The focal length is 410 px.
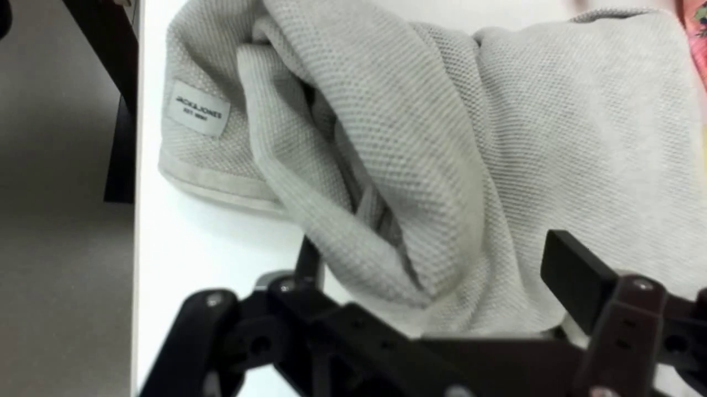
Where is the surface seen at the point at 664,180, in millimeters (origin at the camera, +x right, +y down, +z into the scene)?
(141, -9, 186)

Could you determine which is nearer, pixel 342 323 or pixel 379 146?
pixel 342 323

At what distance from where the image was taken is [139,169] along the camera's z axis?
0.726 ft

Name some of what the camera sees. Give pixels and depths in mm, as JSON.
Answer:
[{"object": "shirt", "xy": [381, 126], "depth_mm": 135}, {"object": "label", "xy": [199, 108], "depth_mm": 199}]

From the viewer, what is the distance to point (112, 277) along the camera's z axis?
0.964m

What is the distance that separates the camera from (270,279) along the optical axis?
0.122m

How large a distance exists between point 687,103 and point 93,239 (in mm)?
1112

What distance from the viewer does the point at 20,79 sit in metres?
0.987

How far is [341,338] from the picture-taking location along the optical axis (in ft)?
0.282

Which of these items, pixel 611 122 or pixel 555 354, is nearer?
pixel 555 354

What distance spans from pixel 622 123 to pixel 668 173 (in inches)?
1.24

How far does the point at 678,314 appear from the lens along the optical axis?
0.111 m

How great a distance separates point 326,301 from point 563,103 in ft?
0.481

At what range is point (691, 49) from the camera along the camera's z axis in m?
0.374

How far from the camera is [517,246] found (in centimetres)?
18.2

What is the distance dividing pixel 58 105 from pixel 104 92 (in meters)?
0.106

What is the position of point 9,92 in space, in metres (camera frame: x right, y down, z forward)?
(-0.833, -0.259, 0.975)

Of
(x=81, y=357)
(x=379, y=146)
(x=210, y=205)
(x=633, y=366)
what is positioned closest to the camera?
(x=633, y=366)
